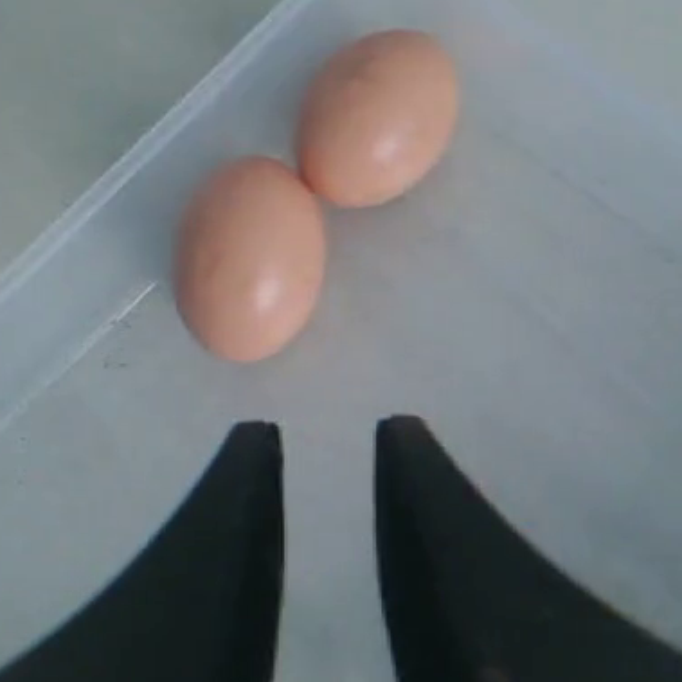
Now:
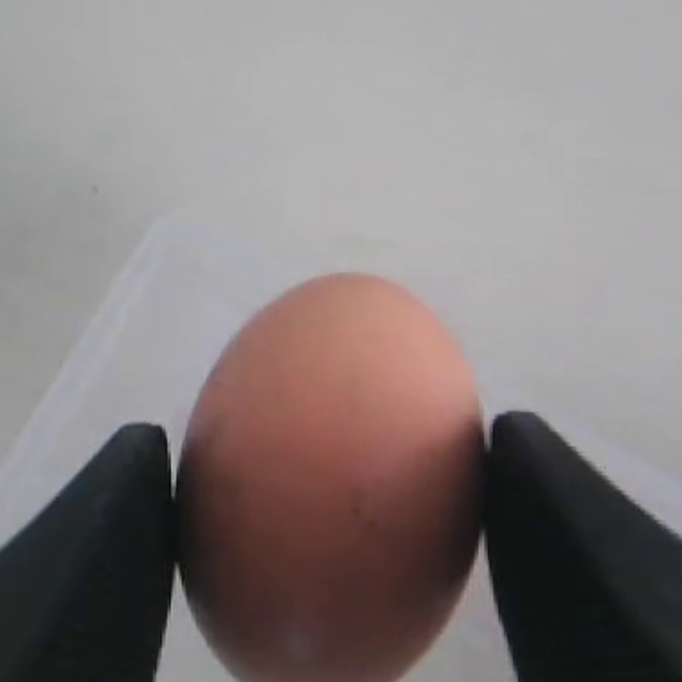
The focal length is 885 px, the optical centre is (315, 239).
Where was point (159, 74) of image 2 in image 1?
out of view
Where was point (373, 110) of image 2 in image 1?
out of view
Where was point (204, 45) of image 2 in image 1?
out of view
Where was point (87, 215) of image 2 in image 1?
out of view
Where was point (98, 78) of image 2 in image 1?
out of view
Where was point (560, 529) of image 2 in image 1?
on the gripper
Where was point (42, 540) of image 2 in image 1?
on the gripper
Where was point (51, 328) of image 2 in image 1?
out of view
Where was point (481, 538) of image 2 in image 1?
on the gripper
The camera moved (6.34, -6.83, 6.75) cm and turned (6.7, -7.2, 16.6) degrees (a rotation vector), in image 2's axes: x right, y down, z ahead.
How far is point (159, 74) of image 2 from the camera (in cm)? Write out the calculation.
In image 1: out of view, so can't triangulate
Depth ≈ 27.1 cm
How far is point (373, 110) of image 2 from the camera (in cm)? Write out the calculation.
In image 1: out of view, so can't triangulate
Depth ≈ 24.3 cm
